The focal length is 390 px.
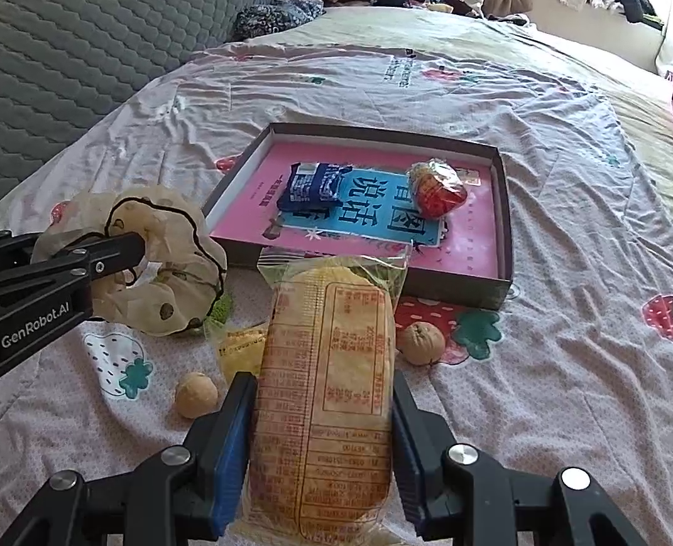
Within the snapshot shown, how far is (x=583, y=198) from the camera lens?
0.41 metres

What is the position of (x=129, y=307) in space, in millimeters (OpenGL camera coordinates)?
(-100, -16, -167)

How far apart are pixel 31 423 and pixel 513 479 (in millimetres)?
343

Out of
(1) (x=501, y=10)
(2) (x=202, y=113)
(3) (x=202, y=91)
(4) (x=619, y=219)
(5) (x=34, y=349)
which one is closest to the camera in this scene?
(5) (x=34, y=349)

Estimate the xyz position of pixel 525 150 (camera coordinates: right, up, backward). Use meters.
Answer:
(0.261, 0.169, -0.468)

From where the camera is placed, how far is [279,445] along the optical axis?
0.09 meters

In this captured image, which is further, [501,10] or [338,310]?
[501,10]

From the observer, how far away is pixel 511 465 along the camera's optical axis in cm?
20.9

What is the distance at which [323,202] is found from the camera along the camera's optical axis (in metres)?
0.40

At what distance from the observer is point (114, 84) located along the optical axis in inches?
27.71

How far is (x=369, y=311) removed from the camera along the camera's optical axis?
0.11 m

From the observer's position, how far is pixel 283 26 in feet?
3.51

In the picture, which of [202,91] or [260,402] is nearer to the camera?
[260,402]

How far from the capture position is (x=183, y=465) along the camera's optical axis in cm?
6.9

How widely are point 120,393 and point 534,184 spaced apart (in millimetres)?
492

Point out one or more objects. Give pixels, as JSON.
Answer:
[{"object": "clear-wrapped yellow cake package", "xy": [327, 382]}]

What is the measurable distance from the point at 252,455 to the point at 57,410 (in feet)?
0.87

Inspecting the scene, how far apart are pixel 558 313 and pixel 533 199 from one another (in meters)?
0.16
